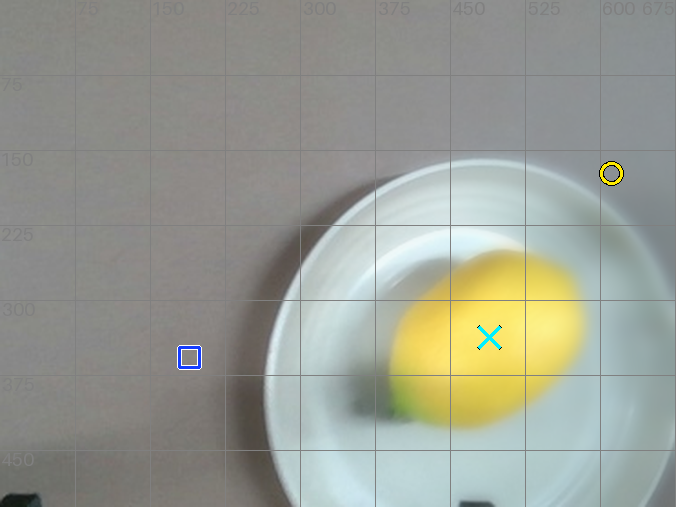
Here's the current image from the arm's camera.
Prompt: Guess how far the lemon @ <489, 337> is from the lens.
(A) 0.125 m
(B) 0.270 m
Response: (B)

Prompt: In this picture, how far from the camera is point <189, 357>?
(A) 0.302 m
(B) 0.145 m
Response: (A)

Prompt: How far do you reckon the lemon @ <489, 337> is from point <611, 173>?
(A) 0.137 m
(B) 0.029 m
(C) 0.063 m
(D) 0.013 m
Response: (A)

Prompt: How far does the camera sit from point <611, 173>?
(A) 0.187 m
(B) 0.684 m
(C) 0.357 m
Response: (C)

